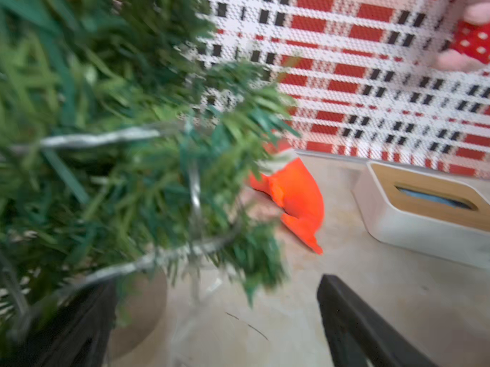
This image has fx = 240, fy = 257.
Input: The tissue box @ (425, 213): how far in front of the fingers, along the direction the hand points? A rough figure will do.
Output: The axial distance from the jaws to the tissue box @ (425, 213) is 199 millimetres.
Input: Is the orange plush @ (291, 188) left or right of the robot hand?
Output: In this image, the orange plush @ (291, 188) sits on the gripper's right.
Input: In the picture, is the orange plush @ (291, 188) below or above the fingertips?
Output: In the picture, the orange plush @ (291, 188) is above the fingertips.
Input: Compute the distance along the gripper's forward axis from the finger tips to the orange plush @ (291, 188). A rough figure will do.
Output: Moving straight along its axis, the tool tip reaches the level of the orange plush @ (291, 188) after 232 millimetres.
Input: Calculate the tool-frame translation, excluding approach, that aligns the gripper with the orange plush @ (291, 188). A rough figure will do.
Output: Aligning the claw with the orange plush @ (291, 188) in the gripper frame takes 112 millimetres to the right and 116 millimetres down.
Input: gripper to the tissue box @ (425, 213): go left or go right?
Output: To center on the tissue box @ (425, 213), the arm must translate right.
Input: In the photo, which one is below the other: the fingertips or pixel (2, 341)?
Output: Pixel (2, 341) appears below the fingertips in the photo.
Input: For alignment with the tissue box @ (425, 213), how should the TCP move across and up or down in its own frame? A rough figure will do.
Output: Aligning the claw with the tissue box @ (425, 213) in the end effector's frame takes 290 millimetres to the right and 133 millimetres down.
